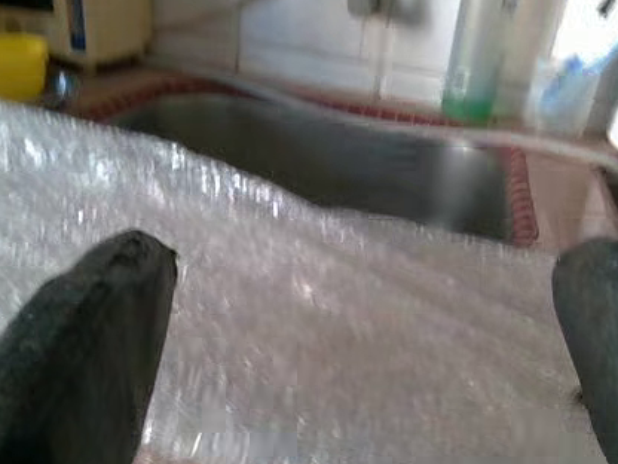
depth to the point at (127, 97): 25 inches.
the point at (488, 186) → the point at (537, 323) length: 14 inches.
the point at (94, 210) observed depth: 13 inches.
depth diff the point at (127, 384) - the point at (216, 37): -28 inches.
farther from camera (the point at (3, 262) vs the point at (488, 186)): The point at (488, 186).
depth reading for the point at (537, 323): 11 inches.
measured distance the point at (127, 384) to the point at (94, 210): 11 inches.
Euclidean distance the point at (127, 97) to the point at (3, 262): 15 inches.
